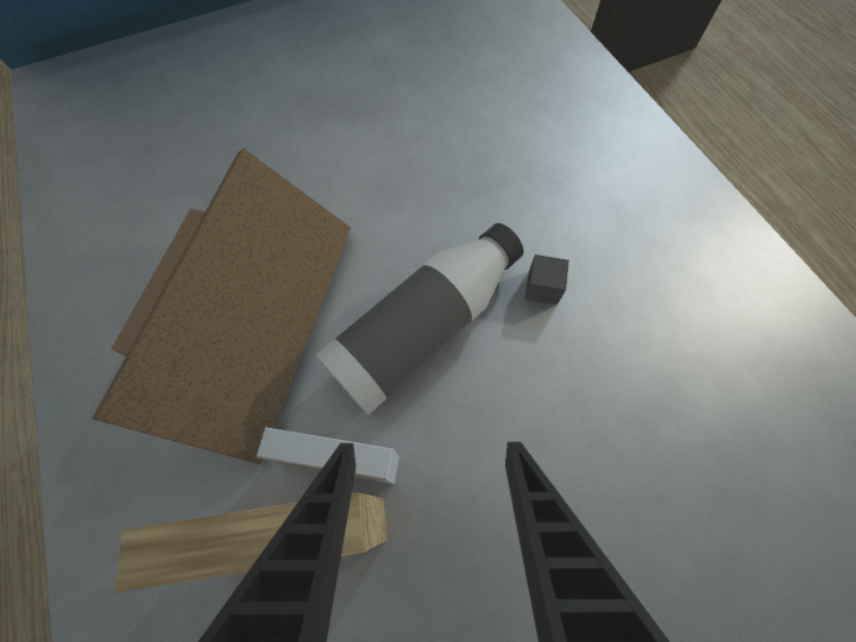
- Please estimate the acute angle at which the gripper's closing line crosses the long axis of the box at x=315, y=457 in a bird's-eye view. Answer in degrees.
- 10°
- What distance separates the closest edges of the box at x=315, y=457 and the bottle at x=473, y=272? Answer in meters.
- 0.018 m
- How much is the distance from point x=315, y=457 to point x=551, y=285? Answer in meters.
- 0.181 m
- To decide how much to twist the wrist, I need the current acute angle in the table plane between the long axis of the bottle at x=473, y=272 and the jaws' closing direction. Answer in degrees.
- 43°
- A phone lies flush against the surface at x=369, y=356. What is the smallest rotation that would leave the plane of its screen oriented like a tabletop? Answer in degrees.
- 14°
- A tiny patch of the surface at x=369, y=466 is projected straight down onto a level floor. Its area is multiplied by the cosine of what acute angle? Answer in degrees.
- 0°
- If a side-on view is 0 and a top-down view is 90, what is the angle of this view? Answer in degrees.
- 66°
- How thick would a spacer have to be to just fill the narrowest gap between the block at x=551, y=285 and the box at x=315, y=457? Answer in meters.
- 0.139 m
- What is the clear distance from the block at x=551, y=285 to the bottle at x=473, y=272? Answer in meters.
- 0.008 m
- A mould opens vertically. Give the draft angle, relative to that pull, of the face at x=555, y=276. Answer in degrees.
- 90°
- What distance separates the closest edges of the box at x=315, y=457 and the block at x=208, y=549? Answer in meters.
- 0.009 m
